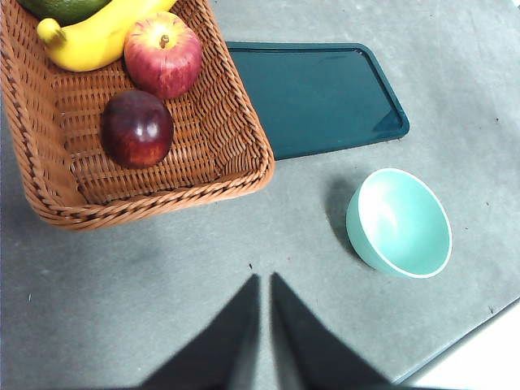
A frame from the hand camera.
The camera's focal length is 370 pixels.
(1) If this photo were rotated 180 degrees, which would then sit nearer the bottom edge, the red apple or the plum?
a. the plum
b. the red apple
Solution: b
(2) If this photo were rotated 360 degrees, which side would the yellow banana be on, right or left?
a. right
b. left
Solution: b
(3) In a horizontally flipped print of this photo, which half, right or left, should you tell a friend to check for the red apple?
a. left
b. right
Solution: b
